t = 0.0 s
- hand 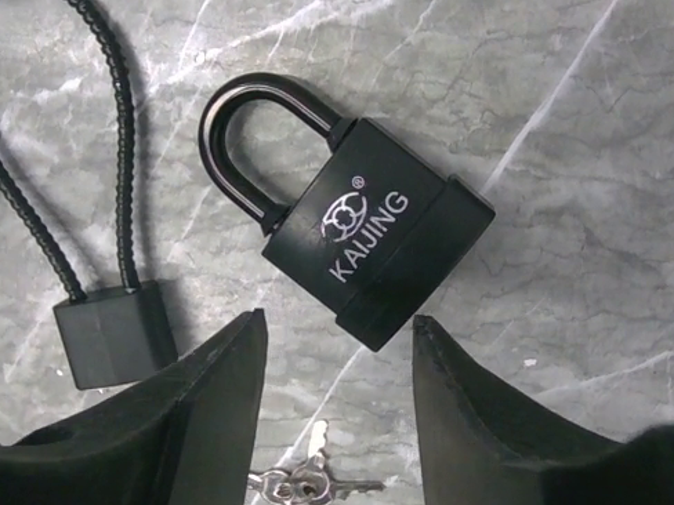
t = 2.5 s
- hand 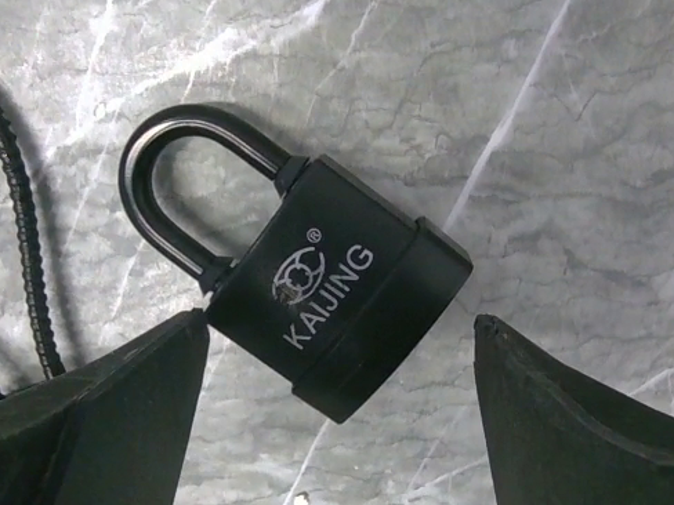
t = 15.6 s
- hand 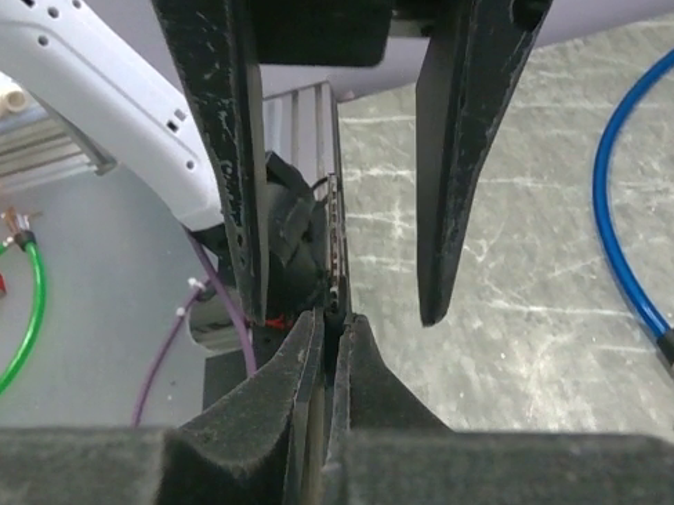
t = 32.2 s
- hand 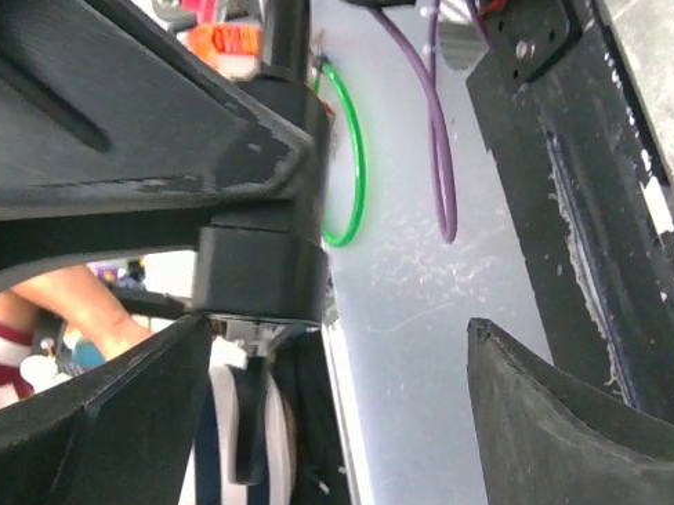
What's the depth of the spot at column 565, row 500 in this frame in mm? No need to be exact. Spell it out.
seventy-six millimetres
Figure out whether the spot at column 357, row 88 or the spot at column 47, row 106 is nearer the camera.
the spot at column 47, row 106
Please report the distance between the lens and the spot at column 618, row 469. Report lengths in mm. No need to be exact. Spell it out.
sixty millimetres
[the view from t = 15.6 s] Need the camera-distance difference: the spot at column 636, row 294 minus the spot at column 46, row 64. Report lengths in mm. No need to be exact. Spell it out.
eighty-seven millimetres
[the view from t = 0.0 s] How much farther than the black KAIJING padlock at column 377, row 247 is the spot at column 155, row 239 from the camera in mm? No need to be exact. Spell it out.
thirty-five millimetres
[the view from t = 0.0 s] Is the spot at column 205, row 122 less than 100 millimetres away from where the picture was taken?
no
